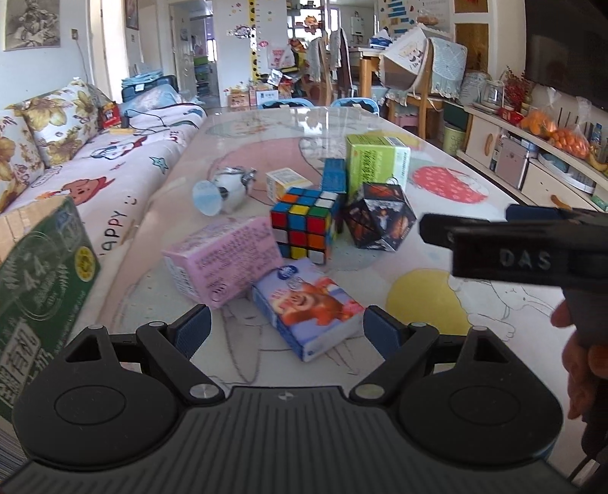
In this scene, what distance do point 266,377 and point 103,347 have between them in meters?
0.119

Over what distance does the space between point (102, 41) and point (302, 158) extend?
2964 millimetres

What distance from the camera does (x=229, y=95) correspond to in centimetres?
372.7

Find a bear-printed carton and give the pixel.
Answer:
(307, 307)

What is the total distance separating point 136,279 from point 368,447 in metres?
0.263

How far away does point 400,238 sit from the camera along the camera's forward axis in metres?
0.256

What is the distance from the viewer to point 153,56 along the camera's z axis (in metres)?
2.896

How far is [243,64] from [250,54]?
182 mm

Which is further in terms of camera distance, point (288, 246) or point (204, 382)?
point (288, 246)

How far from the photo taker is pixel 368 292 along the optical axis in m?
0.225

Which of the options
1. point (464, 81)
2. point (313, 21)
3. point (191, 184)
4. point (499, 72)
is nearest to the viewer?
point (191, 184)

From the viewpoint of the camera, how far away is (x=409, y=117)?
2035 mm

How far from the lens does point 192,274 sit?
0.580 feet

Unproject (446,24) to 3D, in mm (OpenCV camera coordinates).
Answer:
(1278, -1754, 1509)

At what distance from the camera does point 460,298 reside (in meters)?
0.208

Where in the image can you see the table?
[437,273]

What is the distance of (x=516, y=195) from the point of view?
3.741 ft

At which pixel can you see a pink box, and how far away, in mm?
(224, 258), 185 mm

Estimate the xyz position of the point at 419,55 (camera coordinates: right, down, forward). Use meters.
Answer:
(0.884, -1.254, 1.463)

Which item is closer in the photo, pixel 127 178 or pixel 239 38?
pixel 127 178
